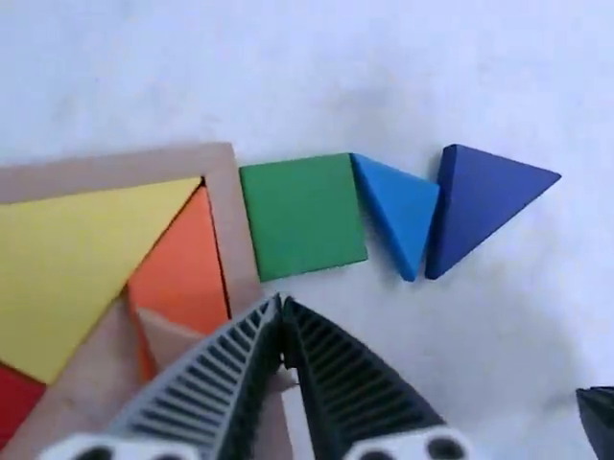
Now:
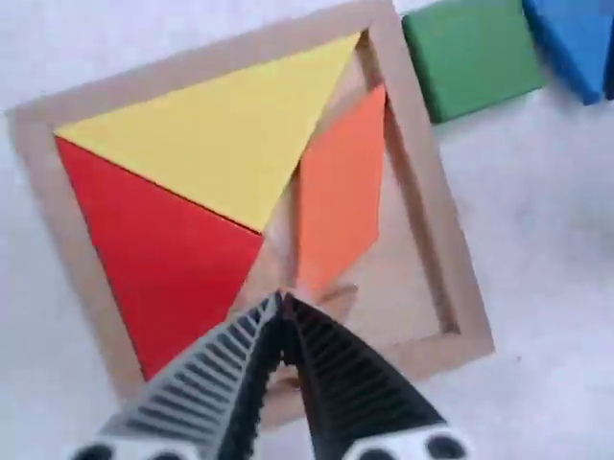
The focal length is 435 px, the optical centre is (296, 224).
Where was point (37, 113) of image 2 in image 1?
out of view
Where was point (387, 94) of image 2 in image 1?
[216, 241]
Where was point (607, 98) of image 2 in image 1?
[425, 276]
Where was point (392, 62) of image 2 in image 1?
[225, 212]
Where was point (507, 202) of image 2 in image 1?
hidden
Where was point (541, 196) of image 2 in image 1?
hidden
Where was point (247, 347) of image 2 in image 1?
on the gripper
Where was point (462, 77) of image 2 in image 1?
[292, 237]
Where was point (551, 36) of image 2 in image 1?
[378, 213]
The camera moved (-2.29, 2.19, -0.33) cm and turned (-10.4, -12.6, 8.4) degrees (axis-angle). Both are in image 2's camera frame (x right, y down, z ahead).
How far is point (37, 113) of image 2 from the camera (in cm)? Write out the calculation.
In image 1: out of view, so can't triangulate
Depth ≈ 12.3 cm
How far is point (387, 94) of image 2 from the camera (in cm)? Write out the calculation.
In image 1: (216, 241)
Lens distortion: small
With the camera's turn undone = (216, 241) rotated by (10.4, 12.6, -8.4) degrees = (310, 166)
Shift in x = 310 − 387 = -77 px
Pixels from centre = 310 − 296 = 14 px
Depth = (focal length × move right − pixels from centre × move ahead) / shift = (435 × (-2.29) − 14 × (-0.33)) / (-77) = (-996.15 − (-4.62)) / (-77) = -991.53 / (-77) = 12.9 cm
